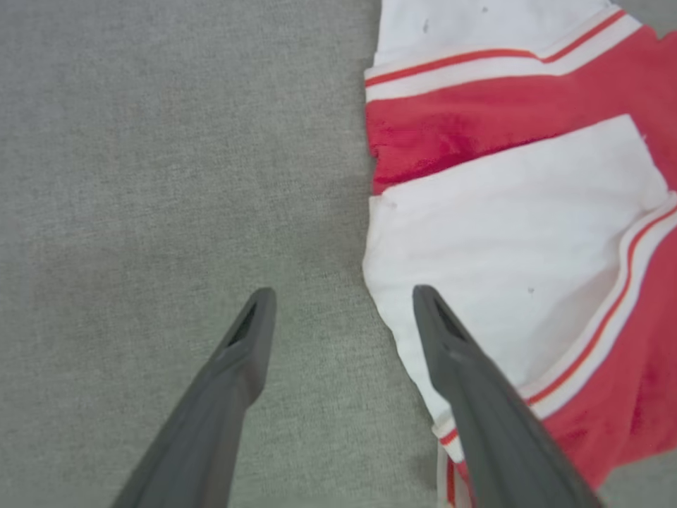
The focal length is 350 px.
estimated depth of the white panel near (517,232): 6.5 inches
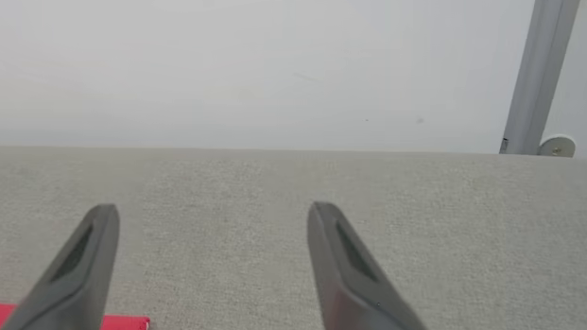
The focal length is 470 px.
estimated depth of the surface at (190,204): 16.1 inches
